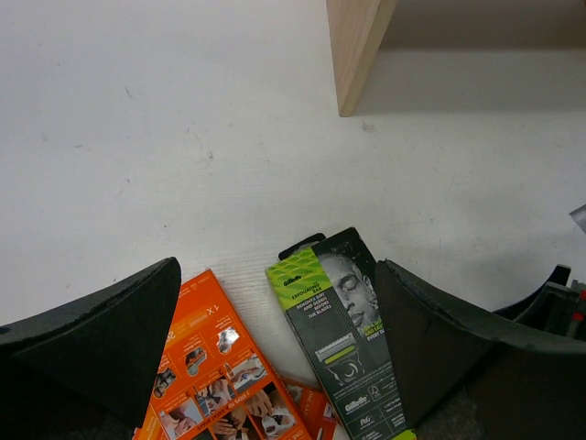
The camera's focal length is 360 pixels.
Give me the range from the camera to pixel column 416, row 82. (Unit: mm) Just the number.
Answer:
465
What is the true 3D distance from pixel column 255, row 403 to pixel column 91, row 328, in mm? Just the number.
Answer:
257
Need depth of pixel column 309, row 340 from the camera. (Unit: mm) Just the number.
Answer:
309
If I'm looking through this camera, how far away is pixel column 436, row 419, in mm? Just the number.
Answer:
91
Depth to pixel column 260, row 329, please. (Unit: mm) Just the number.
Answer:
370
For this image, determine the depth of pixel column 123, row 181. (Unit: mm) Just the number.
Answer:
406
